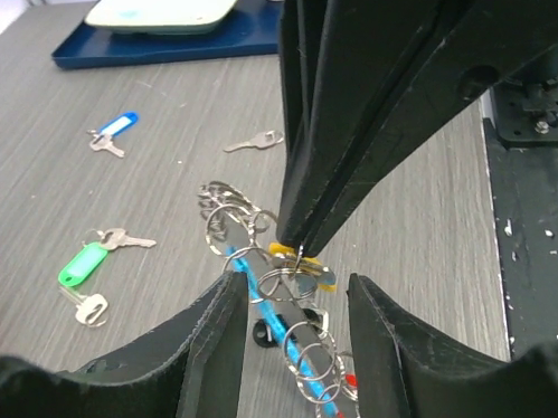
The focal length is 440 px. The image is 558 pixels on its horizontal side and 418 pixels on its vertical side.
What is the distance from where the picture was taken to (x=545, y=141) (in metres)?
0.363

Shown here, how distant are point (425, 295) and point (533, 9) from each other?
0.832 ft

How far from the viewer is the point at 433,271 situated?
0.313 metres

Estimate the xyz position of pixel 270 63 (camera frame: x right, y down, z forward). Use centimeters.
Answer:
(-1.0, -17.4, 53.3)

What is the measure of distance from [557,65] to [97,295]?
44.5 centimetres

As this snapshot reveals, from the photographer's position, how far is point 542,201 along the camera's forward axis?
1.091 ft

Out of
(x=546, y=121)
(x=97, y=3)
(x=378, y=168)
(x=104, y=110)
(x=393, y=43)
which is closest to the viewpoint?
(x=393, y=43)

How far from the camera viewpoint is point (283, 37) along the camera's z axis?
144 millimetres

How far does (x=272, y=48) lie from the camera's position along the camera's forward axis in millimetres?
541

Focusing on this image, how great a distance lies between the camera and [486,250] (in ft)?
1.032

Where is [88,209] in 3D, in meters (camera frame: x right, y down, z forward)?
(-0.180, 0.001, 0.427)

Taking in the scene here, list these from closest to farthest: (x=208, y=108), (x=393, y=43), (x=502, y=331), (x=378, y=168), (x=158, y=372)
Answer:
(x=158, y=372)
(x=393, y=43)
(x=378, y=168)
(x=502, y=331)
(x=208, y=108)

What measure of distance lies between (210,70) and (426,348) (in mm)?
515

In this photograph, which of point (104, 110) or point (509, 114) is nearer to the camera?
point (509, 114)

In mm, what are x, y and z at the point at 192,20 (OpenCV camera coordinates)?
(-109, -240, 578)

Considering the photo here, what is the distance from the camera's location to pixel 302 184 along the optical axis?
0.125 m

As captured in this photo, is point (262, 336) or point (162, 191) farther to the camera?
point (162, 191)

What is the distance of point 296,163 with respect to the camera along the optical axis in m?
0.142

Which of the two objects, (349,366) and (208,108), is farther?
(208,108)

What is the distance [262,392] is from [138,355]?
22.4 centimetres

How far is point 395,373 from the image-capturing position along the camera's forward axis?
2.81 inches

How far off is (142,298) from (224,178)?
0.134m

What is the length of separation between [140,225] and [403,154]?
1.082 ft
